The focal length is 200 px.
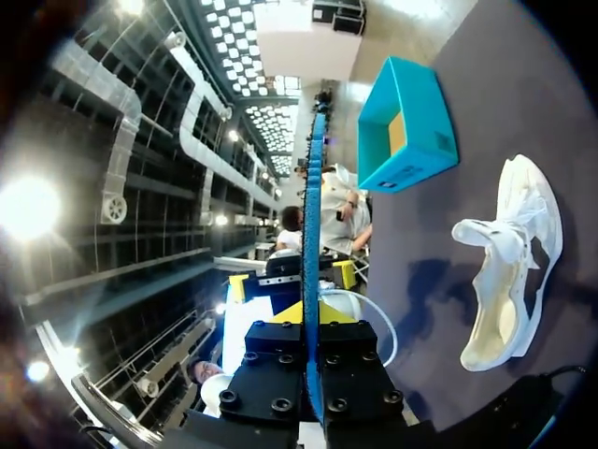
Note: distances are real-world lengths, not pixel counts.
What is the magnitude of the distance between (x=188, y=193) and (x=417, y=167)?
21.053 feet

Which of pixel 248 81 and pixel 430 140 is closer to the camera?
pixel 430 140

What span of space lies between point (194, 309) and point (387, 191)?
717.1cm

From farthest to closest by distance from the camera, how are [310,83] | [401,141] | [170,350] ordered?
1. [310,83]
2. [170,350]
3. [401,141]

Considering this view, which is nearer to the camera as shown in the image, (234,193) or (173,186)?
(173,186)

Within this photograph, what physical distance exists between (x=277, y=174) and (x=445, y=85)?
7403mm

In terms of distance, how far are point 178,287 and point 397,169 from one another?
638.9 centimetres

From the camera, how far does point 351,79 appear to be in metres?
4.129

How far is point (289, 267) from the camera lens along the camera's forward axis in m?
0.262

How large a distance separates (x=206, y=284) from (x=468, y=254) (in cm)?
757.1

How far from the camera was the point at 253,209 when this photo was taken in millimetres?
7714

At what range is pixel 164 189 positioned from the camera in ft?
13.698

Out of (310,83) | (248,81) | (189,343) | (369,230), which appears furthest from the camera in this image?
(310,83)

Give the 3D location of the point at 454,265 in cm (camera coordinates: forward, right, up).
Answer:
(33.5, 30.4, -7.5)

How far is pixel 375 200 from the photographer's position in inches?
34.36

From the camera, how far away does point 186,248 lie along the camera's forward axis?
17.907 feet

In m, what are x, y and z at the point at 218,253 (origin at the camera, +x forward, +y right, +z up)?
(6.861, -3.581, -0.879)

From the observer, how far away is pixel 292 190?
277.94 inches

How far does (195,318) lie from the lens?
5504mm

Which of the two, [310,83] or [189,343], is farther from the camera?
[310,83]

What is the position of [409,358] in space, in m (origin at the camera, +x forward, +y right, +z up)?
(0.424, 0.279, -0.369)

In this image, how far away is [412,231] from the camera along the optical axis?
533 mm

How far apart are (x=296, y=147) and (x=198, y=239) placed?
4.838m
